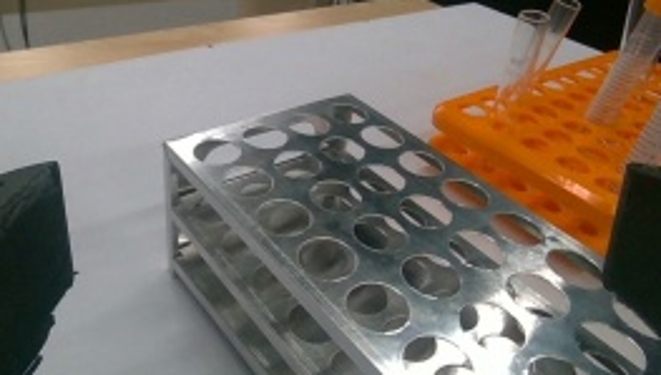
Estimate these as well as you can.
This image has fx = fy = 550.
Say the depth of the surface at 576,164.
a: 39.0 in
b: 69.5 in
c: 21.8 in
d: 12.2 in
d
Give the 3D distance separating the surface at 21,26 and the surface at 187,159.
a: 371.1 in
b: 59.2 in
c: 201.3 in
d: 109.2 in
b
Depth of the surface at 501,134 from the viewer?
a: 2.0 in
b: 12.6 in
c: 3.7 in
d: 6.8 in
b
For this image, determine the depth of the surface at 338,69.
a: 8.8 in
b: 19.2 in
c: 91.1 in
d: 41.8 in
b
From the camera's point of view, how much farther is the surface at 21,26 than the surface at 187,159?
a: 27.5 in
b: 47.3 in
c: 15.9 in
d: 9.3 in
b
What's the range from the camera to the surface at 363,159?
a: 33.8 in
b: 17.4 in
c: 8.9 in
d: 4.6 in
c
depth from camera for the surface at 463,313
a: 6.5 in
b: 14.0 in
a
